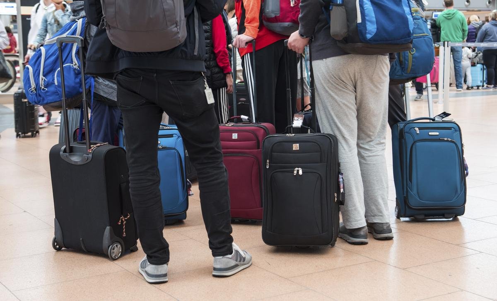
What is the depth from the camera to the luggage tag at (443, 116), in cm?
333.0
